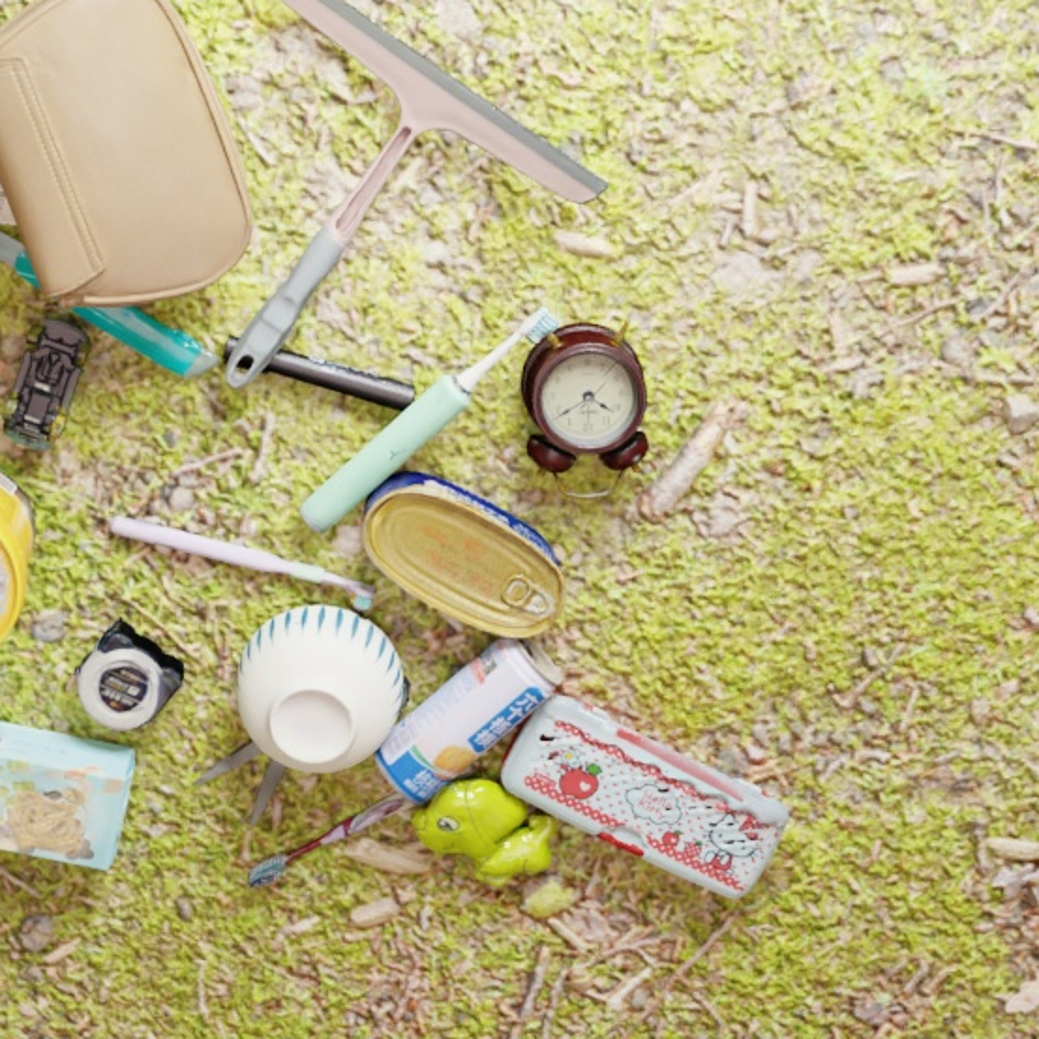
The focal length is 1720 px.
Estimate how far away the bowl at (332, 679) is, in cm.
117.6
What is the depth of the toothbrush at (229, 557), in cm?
119.3
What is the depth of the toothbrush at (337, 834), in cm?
124.2
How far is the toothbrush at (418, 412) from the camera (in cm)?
113.8
